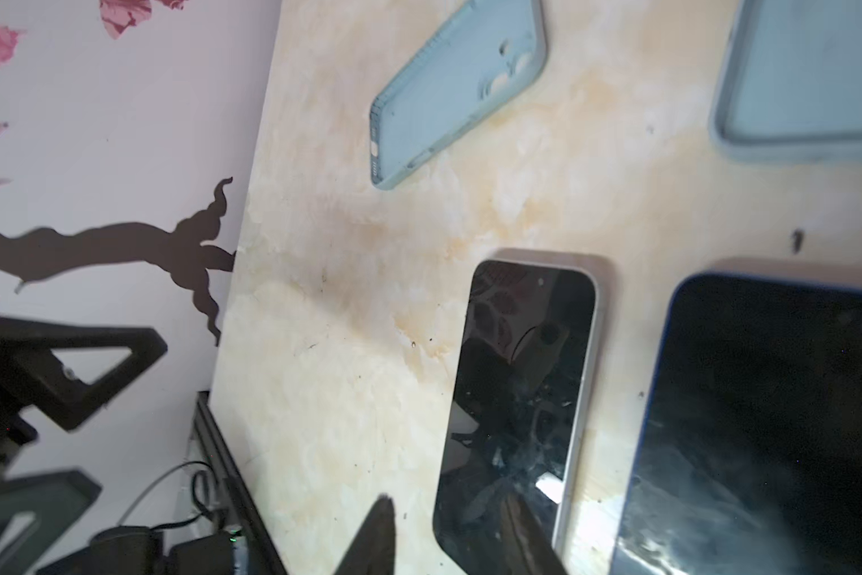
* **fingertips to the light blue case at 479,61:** Right: 1.6 cm, up: 10.6 cm, forward: 20.2 cm
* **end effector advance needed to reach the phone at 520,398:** 7.8 cm
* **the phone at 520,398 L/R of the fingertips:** Right
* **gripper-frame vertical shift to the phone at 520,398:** Down: 2.9 cm
